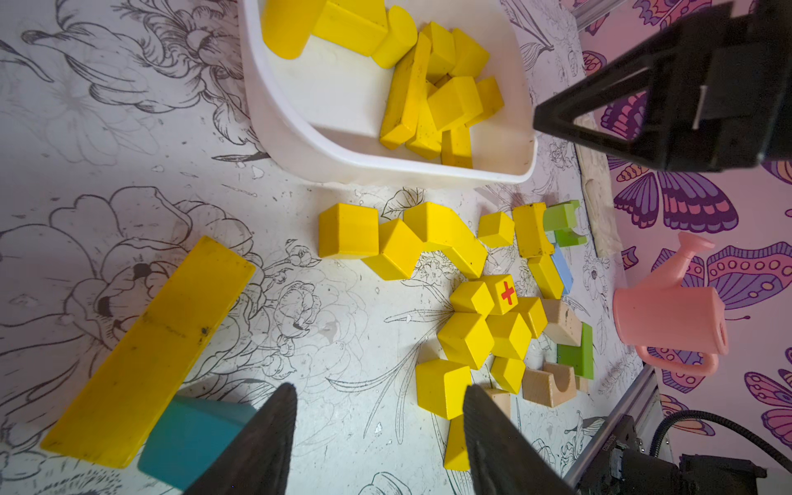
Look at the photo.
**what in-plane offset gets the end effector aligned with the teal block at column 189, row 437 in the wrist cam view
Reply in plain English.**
You'd go 3.4 inches to the left and 1.6 inches down.

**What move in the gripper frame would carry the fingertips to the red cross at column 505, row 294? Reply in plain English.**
The fingertips will meet the red cross at column 505, row 294 after a gripper-frame move of 4.5 inches to the right, 2.6 inches down and 5.7 inches forward.

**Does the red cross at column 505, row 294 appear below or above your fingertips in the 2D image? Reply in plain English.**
In the 2D image, the red cross at column 505, row 294 is above the fingertips.

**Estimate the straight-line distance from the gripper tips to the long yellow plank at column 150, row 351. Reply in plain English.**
4.1 inches, roughly.

